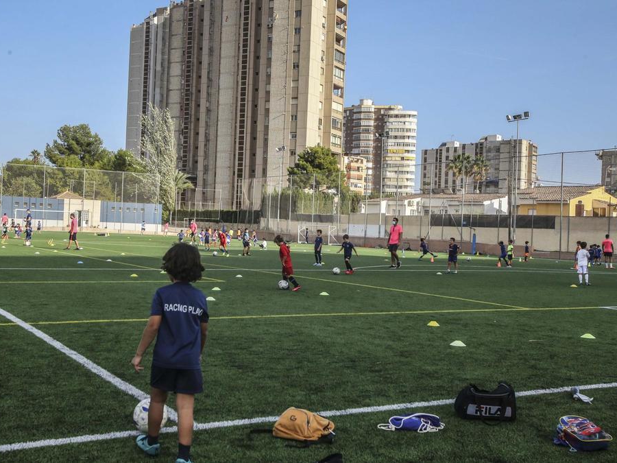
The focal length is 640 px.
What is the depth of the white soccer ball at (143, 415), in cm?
518.4
